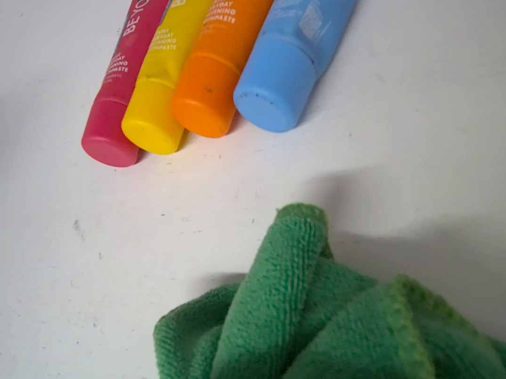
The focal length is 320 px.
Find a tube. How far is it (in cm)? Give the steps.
Position in the image: (311, 12)
Edges: (269, 12), (339, 43)
Span in pixels = sqrt((339 - 269)**2 + (43 - 12)**2) = 77 px
Actual span ~ 2.8 cm
Distance = focal length * actual span / span in pixels = 320 * 2.8 / 77 = 11.6 cm
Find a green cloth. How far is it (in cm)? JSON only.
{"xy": [263, 363], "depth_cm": 7.0}
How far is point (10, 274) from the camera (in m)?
0.193
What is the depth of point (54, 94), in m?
0.232
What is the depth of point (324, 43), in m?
0.117
